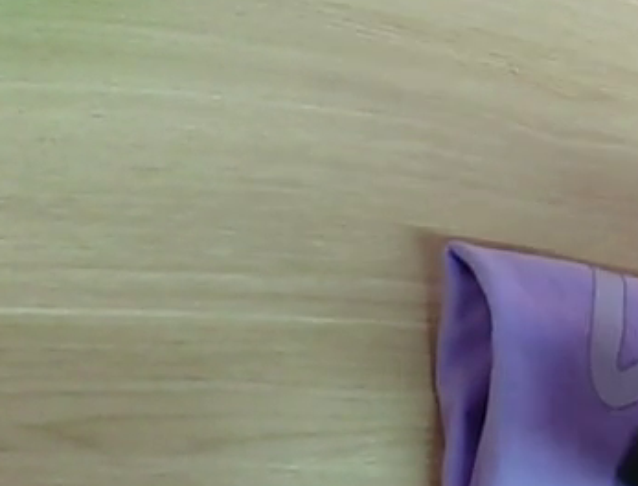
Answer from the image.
### Depth-wise, which is further back, the spot at pixel <285, 133> or the spot at pixel <565, 474>?
spot at pixel <285, 133>

### I need to know which is nearer the camera, the spot at pixel <460, 17> or the spot at pixel <317, 218>.
spot at pixel <317, 218>

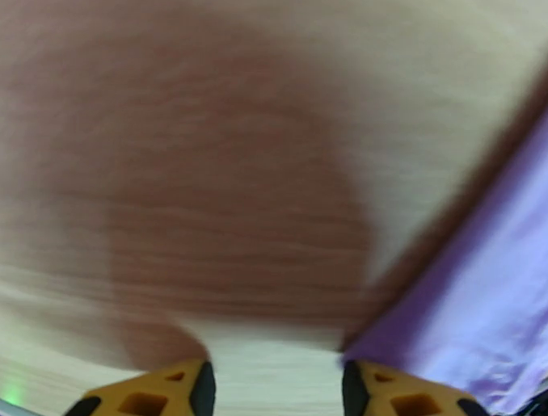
### Depth-wise, which is further back, the spot at pixel <486, 307> or the spot at pixel <197, 146>?
spot at pixel <486, 307>

### I need to know which is nearer the camera, the spot at pixel <36, 65> or the spot at pixel <497, 197>.
spot at pixel <36, 65>

